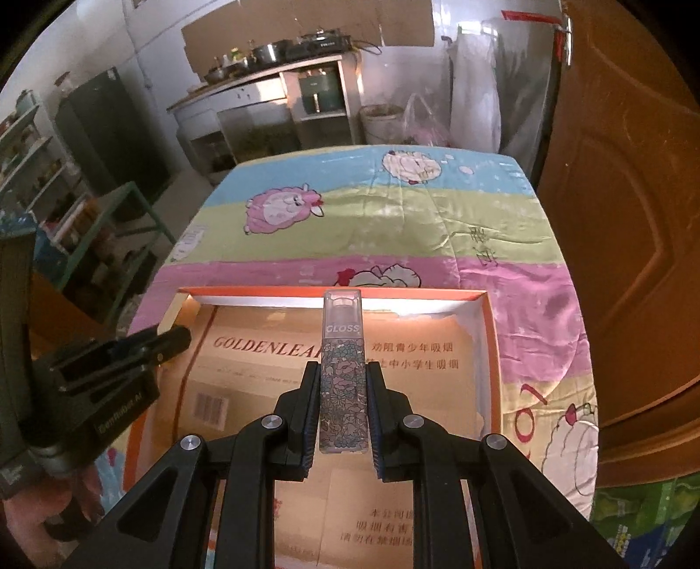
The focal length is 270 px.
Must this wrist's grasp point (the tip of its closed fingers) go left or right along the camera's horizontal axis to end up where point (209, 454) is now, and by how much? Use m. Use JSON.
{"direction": "left", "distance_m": 0.040}

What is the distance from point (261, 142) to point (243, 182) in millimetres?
1457

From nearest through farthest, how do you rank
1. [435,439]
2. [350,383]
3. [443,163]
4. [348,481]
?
[435,439], [350,383], [348,481], [443,163]

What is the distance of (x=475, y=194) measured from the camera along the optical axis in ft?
1.012

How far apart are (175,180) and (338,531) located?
114.42 inches

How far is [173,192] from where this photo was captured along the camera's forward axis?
1933mm

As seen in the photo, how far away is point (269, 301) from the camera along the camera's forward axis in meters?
0.243

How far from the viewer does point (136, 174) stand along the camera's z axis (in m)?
1.732

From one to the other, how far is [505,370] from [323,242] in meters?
0.225

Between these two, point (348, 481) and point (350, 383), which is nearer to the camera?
point (350, 383)

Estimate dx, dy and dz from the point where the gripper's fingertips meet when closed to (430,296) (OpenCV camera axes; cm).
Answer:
(6.6, -3.9, 7.7)

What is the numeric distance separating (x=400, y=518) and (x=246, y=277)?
27.4cm

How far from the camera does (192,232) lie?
1.197ft

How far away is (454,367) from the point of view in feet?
0.634

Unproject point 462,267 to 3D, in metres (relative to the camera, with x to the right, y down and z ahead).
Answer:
(0.116, -0.032, 0.250)

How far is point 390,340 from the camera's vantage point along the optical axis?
0.707 feet

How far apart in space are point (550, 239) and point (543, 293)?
93mm

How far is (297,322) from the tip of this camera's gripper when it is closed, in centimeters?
12.1

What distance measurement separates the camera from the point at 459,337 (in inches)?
8.04

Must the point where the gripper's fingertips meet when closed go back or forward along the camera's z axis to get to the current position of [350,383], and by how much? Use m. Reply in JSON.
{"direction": "back", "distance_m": 0.020}

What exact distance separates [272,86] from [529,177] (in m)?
1.367

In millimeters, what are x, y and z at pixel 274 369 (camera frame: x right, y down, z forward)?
(-60, 59, 217)

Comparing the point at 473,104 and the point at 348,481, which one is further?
the point at 473,104

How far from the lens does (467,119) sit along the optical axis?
3.021ft

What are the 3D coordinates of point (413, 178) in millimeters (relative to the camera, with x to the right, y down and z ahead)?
(94, -168, 341)

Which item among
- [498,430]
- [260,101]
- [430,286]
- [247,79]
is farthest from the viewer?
[260,101]

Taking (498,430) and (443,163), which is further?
(443,163)
